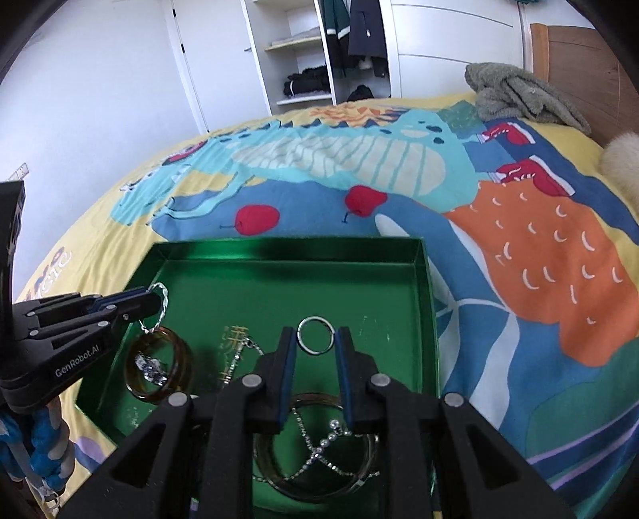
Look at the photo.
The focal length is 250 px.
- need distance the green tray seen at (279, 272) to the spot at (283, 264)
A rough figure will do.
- 1 centimetre
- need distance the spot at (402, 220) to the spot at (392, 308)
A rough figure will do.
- 9 centimetres
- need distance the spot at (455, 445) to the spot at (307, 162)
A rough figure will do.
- 40 centimetres
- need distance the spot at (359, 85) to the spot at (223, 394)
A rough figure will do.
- 168 centimetres
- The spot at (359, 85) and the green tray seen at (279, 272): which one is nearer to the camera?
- the green tray seen at (279, 272)
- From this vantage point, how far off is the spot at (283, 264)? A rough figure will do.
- 24 centimetres
